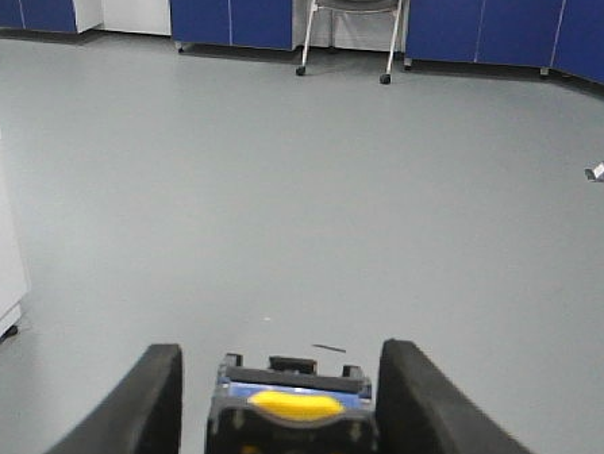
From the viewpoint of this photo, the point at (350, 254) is 83.5 in away.
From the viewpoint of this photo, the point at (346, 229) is 89.2 in away.
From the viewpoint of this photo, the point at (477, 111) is 130.4 in away.
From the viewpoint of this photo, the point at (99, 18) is 175.8 in away.
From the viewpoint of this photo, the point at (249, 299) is 69.9 in away.
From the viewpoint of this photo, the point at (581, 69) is 139.8 in away.
